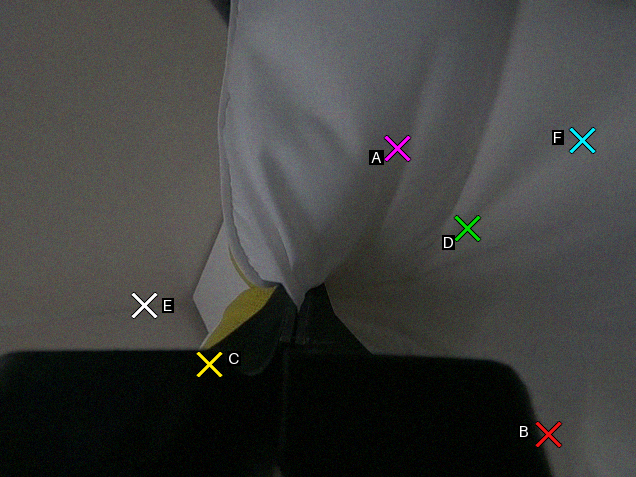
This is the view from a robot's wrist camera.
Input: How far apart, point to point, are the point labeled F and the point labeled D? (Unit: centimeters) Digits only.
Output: 8
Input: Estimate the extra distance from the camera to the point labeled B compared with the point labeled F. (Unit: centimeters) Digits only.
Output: 5
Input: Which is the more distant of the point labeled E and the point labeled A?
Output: point labeled E
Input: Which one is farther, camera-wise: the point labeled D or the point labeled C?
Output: point labeled D
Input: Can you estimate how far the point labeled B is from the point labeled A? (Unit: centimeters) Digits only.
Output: 21
